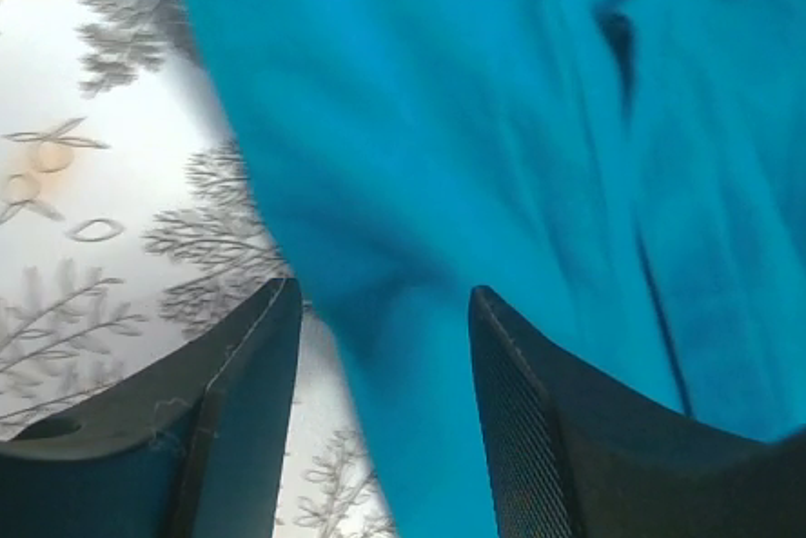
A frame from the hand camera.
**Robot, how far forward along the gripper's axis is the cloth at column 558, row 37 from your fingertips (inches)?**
The cloth at column 558, row 37: 2.4 in.

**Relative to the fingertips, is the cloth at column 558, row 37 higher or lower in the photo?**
In the photo, the cloth at column 558, row 37 appears higher than the fingertips.

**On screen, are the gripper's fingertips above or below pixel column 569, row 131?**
In the picture, the gripper's fingertips are below pixel column 569, row 131.

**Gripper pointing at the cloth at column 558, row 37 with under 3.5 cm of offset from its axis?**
No

